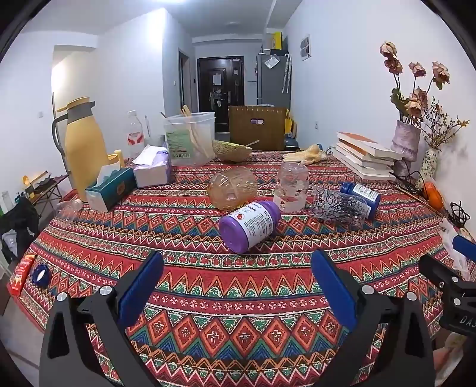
the purple bottle at [252, 223] width (real): 59 mm
Euclidean the yellow jug at [85, 152]–the woven basket at [225, 151]: 441 mm
less depth (the woven basket vs the yellow jug): the yellow jug
the purple bottle at [252, 223] camera depth: 263 mm
the purple bottle at [252, 223] real-world length: 105 mm
